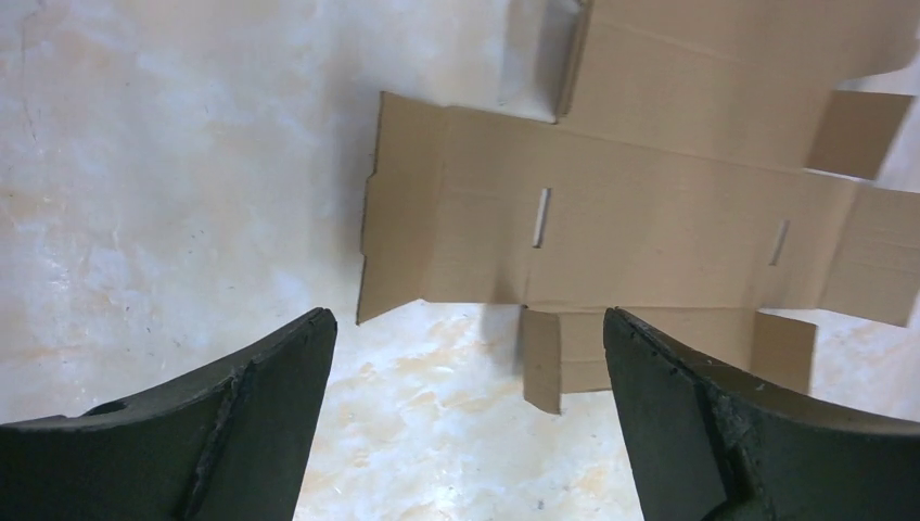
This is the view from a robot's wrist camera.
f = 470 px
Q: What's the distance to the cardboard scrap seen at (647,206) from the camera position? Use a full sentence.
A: The z-distance from the camera to the cardboard scrap seen at (647,206) is 25.2 cm.
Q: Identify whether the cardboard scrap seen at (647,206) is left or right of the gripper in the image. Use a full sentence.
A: Aligning the TCP with the cardboard scrap seen at (647,206) requires a shift to the right.
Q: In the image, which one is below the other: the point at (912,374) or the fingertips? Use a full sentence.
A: The point at (912,374) appears below the fingertips in the image.
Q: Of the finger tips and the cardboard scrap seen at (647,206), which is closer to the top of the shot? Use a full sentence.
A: The cardboard scrap seen at (647,206) is closer to the top edge than the finger tips.
